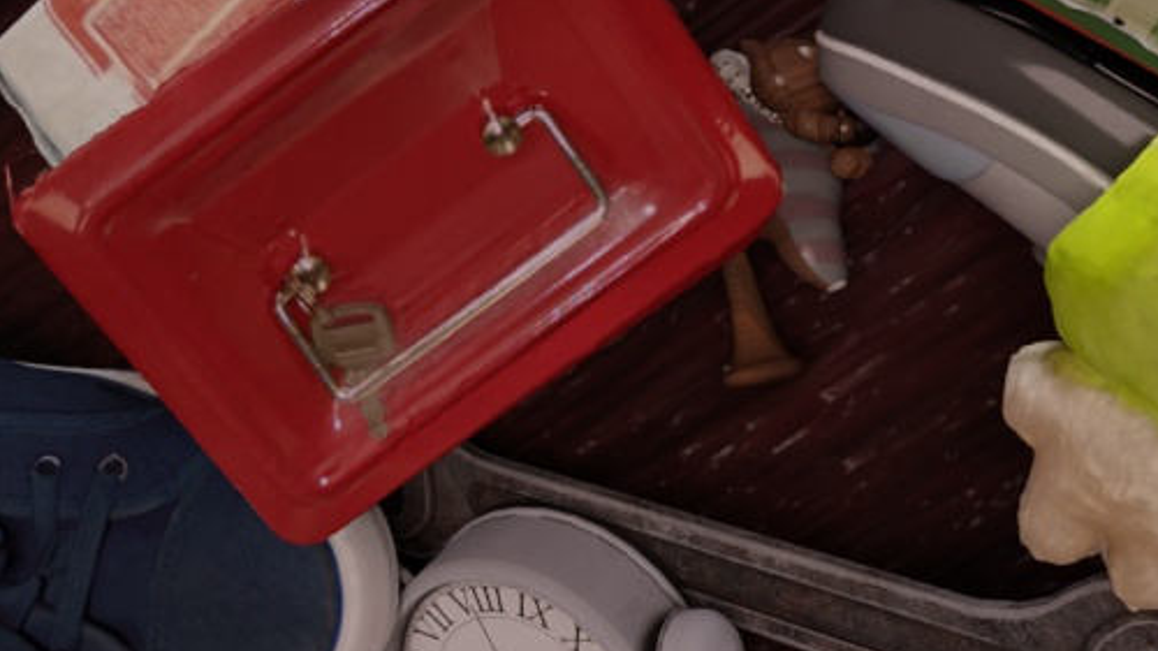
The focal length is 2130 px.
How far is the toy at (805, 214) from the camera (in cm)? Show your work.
Edges: (781, 36), (796, 375)
True size ~ 9.6 cm
Size in pixels = sqrt((796 - 781)**2 + (375 - 36)**2) = 339 px
Distance from the camera = focal length * true size / size in pixels = 2130 * 9.6 / 339 = 60.3 cm
